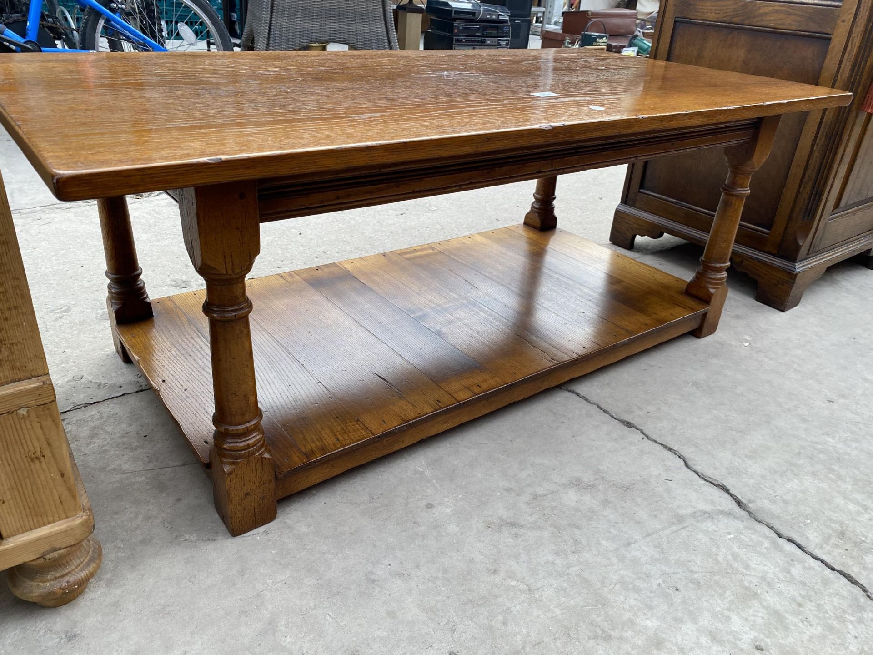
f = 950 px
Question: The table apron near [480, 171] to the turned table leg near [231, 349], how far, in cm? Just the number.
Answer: 43.0

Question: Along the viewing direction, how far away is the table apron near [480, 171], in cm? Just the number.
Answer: 135.2

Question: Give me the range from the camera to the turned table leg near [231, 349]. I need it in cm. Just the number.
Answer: 124.6

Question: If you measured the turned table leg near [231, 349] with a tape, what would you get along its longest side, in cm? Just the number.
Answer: 45.6

